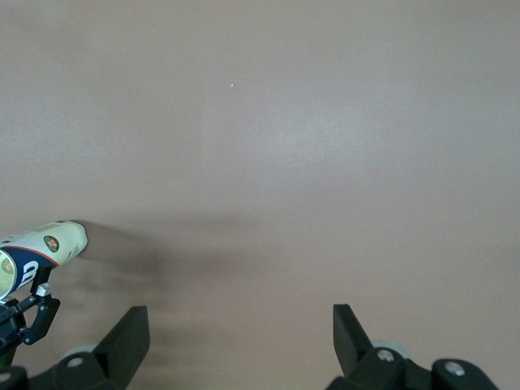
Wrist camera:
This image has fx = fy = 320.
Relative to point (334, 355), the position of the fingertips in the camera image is higher.
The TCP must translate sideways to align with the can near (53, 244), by 29.8 centimetres to the left.
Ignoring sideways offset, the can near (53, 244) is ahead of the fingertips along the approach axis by 30.2 centimetres.
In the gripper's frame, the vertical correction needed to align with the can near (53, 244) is 4.7 centimetres down.
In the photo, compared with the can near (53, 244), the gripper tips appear lower.
